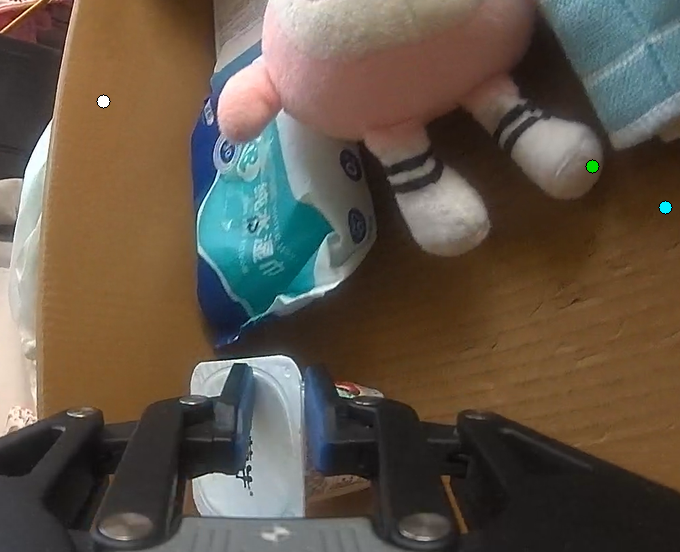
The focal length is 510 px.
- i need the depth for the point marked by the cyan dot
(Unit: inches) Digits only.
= 5.5
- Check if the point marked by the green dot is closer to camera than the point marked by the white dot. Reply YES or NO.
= YES
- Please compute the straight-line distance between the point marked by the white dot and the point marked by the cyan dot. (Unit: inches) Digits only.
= 9.6
